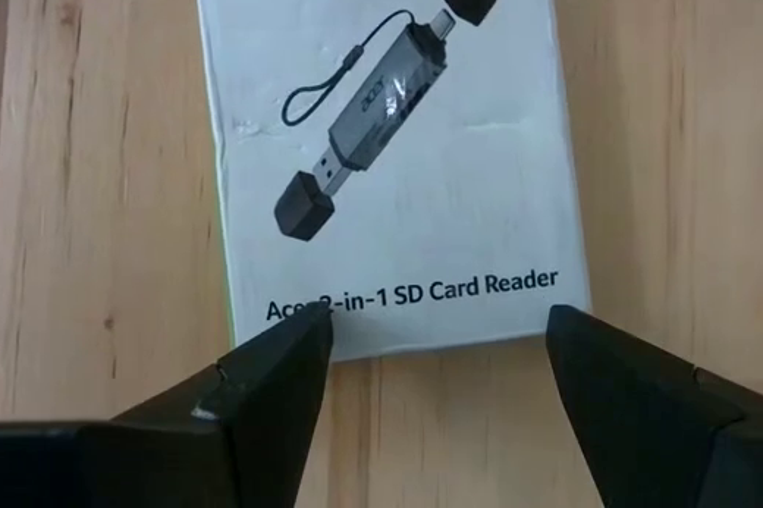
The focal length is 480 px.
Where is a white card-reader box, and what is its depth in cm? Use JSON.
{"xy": [395, 162], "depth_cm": 11.1}
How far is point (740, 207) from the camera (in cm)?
11.8
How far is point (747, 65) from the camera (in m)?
0.118
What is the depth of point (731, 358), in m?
0.118
